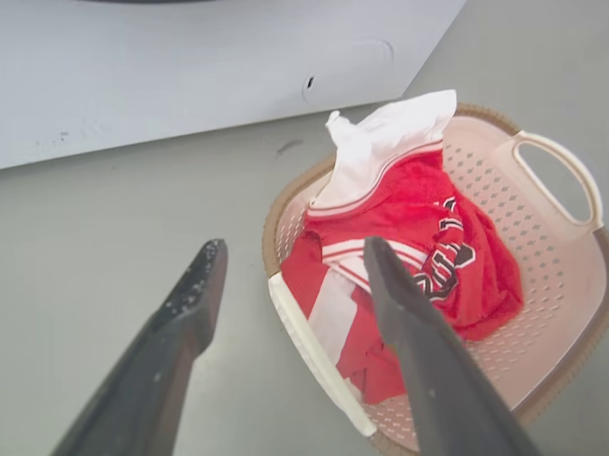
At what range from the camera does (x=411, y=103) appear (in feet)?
1.061

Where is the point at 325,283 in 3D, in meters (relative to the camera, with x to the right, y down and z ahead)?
(0.021, 0.054, 0.338)

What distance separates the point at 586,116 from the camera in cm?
59.6

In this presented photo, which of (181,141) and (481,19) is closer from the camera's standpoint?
(181,141)

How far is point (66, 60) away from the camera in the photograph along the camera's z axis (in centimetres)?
27.5

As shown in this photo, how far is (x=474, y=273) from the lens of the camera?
1.165ft

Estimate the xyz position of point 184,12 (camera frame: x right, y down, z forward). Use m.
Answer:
(-0.094, -0.170, 0.268)

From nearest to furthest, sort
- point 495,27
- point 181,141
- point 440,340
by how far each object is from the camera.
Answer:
point 440,340
point 181,141
point 495,27

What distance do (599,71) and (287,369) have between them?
0.795 meters

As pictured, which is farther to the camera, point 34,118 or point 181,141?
point 181,141

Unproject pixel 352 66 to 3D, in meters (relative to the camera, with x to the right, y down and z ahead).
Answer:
(0.056, -0.189, 0.403)

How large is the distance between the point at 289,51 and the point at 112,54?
0.530 feet

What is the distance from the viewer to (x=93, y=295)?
1.190 ft

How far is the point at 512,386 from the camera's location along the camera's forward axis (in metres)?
0.269

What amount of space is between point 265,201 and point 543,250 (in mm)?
317

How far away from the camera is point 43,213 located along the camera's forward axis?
1.254 ft

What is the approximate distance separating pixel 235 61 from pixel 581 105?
24.67 inches

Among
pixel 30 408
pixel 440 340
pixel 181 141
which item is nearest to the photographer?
pixel 440 340

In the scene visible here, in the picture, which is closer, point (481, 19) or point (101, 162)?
point (101, 162)

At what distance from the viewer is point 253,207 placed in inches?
16.73

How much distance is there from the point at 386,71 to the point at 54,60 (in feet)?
1.150

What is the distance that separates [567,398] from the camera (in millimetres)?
401

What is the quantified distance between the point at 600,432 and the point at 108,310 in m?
0.576
